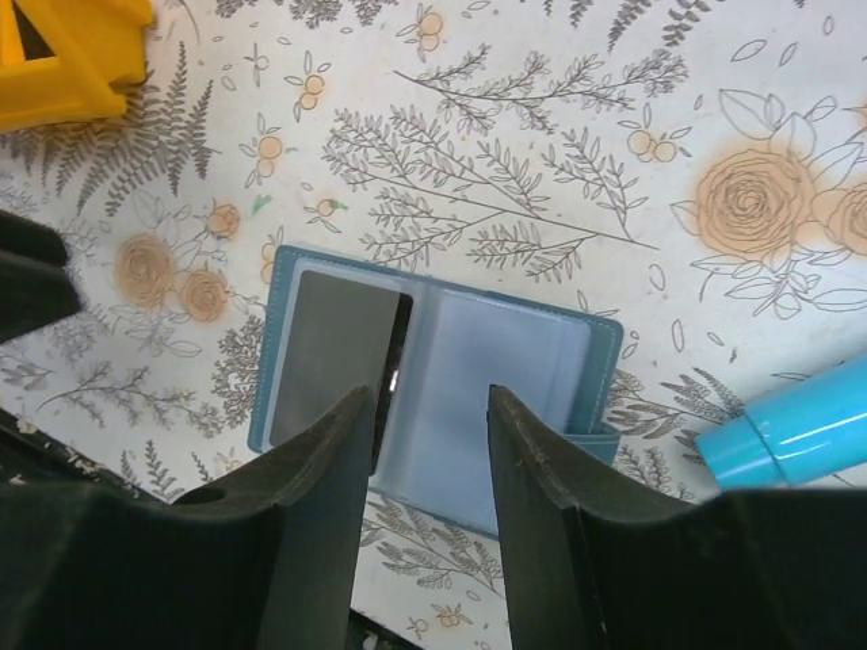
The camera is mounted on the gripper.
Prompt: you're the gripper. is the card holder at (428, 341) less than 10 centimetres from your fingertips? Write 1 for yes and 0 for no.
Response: 1

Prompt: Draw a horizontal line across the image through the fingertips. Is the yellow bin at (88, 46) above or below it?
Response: Above.

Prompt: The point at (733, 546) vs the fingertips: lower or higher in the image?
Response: Lower.

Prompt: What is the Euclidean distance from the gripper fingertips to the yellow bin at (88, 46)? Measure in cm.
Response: 23.1 centimetres.

